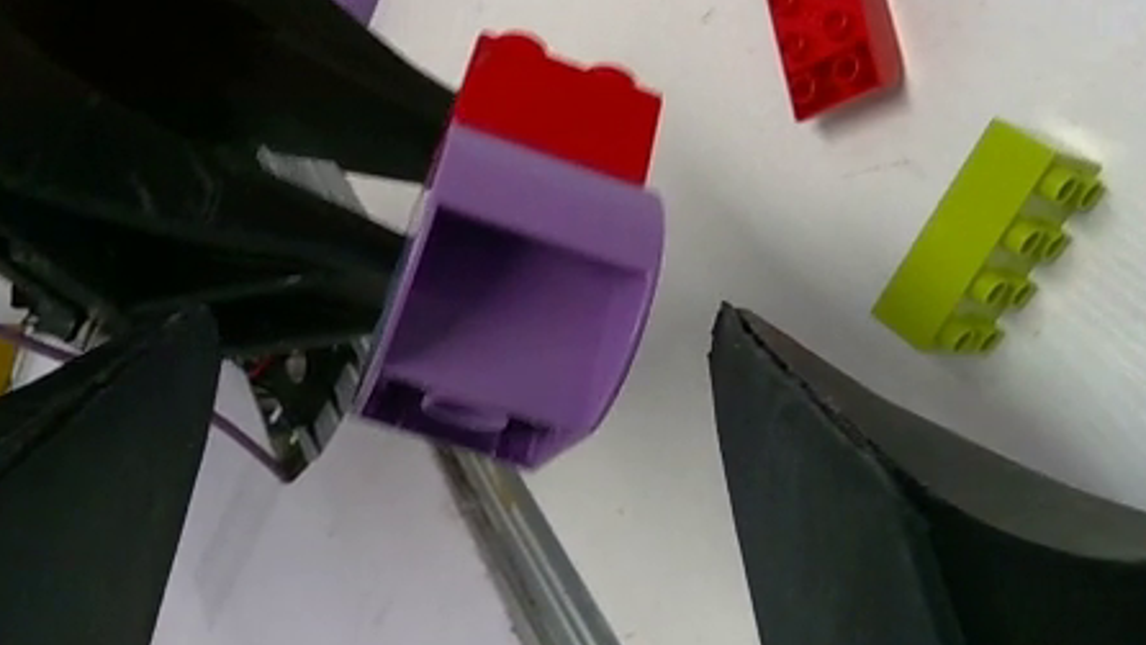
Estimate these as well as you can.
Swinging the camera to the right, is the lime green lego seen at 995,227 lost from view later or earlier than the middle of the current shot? later
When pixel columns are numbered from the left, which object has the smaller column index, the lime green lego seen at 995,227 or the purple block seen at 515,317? the purple block
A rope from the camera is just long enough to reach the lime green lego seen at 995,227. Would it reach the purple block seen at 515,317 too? yes
